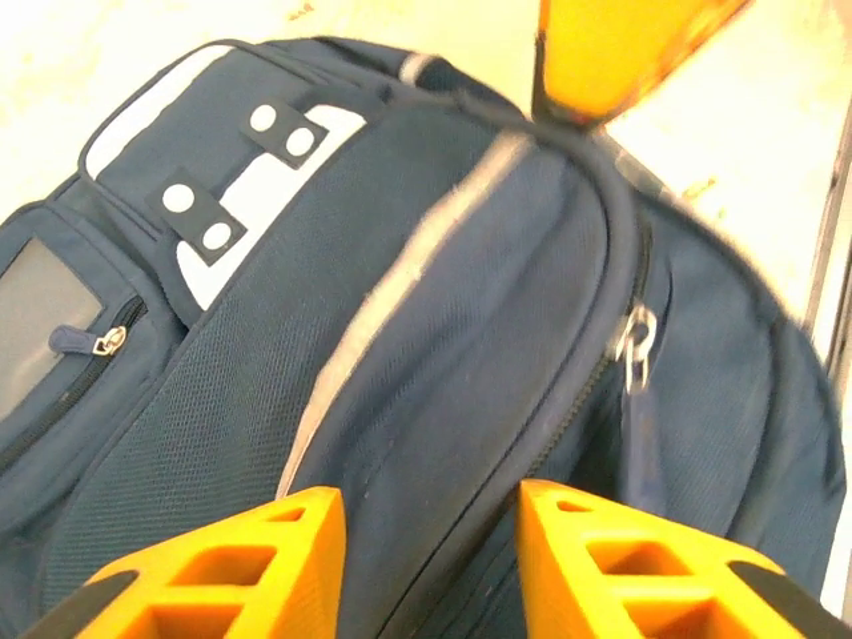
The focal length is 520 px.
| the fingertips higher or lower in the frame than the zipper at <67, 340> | Lower |
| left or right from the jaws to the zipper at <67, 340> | Left |
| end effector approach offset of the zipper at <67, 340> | 14 centimeters |
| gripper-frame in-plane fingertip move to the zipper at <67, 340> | 17 centimeters left / 4 centimeters down |
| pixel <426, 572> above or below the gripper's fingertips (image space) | Below |
